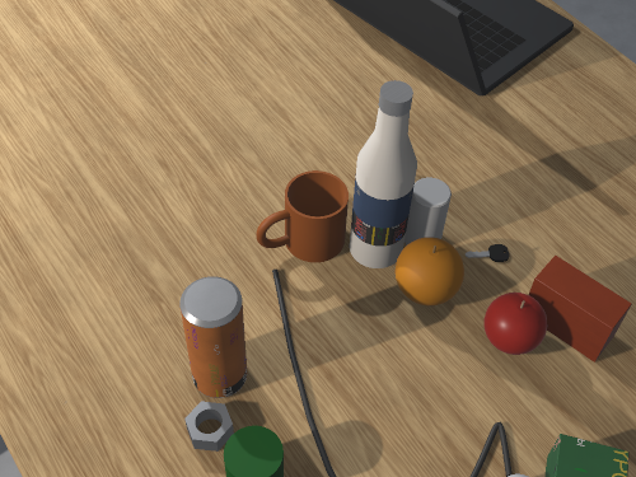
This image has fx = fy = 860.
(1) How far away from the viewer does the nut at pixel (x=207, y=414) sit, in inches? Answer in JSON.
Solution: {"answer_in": 32.1}
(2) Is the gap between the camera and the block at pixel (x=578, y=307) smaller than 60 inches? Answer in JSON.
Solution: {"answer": true}
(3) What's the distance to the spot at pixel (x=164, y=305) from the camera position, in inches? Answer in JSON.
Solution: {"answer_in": 35.5}
